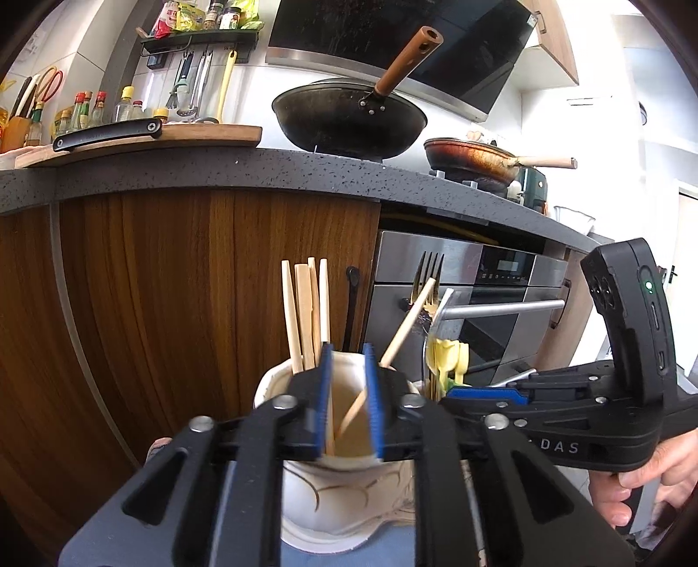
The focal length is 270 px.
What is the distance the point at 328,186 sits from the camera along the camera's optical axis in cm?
28.3

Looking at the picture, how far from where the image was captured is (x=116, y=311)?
26.9 cm

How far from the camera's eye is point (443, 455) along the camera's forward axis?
0.189ft

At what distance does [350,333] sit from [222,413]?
0.843 ft

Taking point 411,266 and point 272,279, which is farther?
point 411,266

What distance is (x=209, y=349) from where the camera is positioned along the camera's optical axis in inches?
13.12

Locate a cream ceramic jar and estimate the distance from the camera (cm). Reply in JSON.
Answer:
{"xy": [322, 505], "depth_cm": 9.6}

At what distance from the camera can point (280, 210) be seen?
30.3cm

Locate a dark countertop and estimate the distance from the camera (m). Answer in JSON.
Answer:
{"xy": [305, 170], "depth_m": 0.269}

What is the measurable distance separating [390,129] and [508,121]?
1003 millimetres

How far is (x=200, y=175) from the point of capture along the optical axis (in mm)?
236

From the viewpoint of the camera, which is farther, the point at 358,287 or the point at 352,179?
the point at 358,287

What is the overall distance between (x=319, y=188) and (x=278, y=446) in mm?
266

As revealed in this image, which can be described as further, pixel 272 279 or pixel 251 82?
pixel 251 82

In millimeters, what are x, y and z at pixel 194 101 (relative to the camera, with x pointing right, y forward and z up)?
(-455, 572, 556)

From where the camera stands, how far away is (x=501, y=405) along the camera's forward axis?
0.413 ft

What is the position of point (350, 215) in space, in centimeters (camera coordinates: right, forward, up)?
(0.6, 33.2, 8.9)

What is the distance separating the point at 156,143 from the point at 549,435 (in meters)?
0.355

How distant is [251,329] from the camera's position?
34.3 cm
